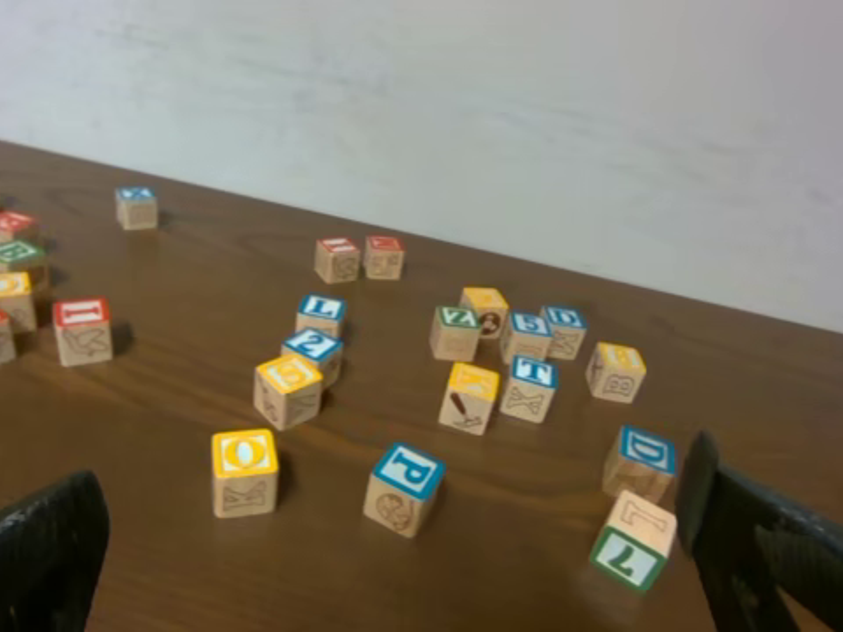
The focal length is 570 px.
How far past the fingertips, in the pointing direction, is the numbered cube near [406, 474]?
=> About 0.152 m along the axis.
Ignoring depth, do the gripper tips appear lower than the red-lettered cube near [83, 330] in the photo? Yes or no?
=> Yes.
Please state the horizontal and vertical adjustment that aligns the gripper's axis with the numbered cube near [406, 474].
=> The sideways and vertical offset from the gripper's axis to the numbered cube near [406, 474] is 0.008 m to the right and 0.119 m down.
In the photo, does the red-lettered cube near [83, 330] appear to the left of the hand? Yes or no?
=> yes
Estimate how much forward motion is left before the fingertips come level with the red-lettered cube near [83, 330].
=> About 0.239 m.
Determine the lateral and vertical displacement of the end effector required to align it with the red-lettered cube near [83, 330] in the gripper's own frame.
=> You'd move 0.188 m to the left and 0.083 m down.
